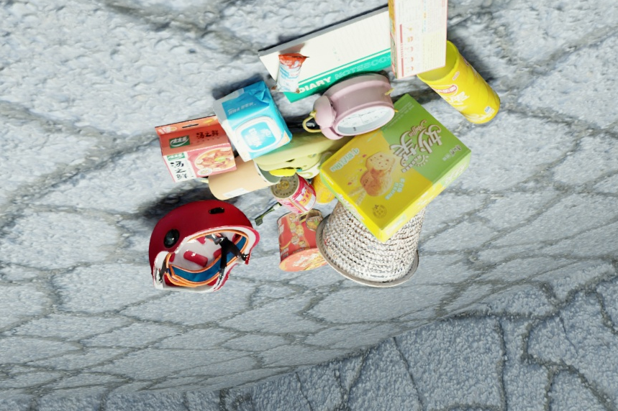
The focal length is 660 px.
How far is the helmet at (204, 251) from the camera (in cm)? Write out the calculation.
Opposite edges: (149, 241), (258, 241)
Actual size across the view ≈ 22.1 cm
Apparent size = 258 - 149 = 109 px
Distance = focal length * actual size / apparent size = 660 * 22.1 / 109 = 133.8 cm
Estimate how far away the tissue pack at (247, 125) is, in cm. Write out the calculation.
Opposite edges: (236, 90), (267, 152)
Actual size across the view ≈ 11.0 cm
Apparent size = sqrt((267 - 236)^2 + (152 - 90)^2) = 69 px
Distance = focal length * actual size / apparent size = 660 * 11.0 / 69 = 105.2 cm
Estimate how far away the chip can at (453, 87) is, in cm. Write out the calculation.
Opposite edges: (430, 70), (489, 121)
Actual size across the view ≈ 12.7 cm
Apparent size = sqrt((489 - 430)^2 + (121 - 70)^2) = 78 px
Distance = focal length * actual size / apparent size = 660 * 12.7 / 78 = 107.5 cm
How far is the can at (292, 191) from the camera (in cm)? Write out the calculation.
Opposite edges: (282, 176), (308, 211)
Actual size across the view ≈ 8.4 cm
Apparent size = sqrt((308 - 282)^2 + (211 - 176)^2) = 44 px
Distance = focal length * actual size / apparent size = 660 * 8.4 / 44 = 126.0 cm
